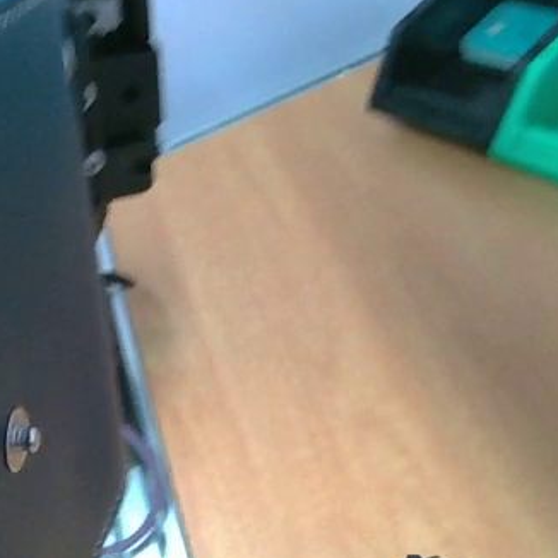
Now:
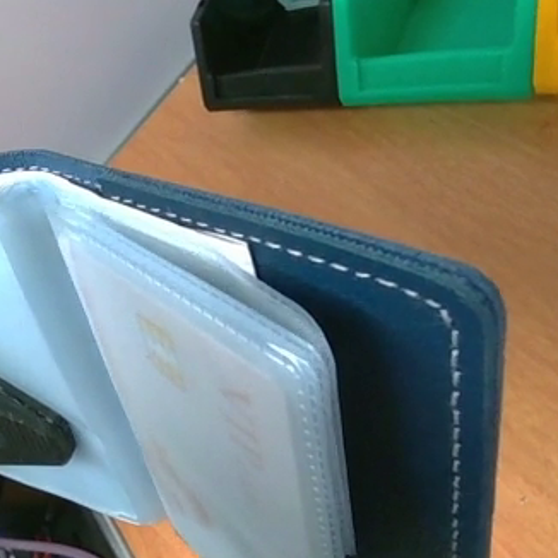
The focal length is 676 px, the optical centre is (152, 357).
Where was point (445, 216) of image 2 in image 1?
[536, 281]
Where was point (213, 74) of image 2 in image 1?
[392, 82]
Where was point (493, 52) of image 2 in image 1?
out of view
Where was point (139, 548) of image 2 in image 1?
[169, 439]
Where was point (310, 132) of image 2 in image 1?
[447, 167]
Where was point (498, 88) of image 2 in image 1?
out of view
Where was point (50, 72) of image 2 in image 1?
[236, 13]
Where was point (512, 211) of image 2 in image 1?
out of view
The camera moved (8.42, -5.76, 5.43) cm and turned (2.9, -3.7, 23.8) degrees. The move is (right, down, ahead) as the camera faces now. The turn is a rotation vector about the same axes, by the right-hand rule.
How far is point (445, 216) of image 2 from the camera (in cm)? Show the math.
Match in image 1: (536, 281)
Lens distortion: small
With the camera's turn undone = (536, 281) rotated by (-2.9, 3.7, -23.8) degrees = (531, 151)
Shift in x = 531 - 445 = 86 px
Pixels from centre = 531 - 152 = 379 px
Depth = (focal length * move right - pixels from centre * move ahead) / shift = (676 * 8.42 - 379 * 5.43) / 86 = (5691.92 - 2057.97) / 86 = 3633.95 / 86 = 42.3 cm
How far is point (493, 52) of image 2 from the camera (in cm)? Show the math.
Match in image 1: out of view, so can't triangulate
Depth by eye ≈ 38.0 cm
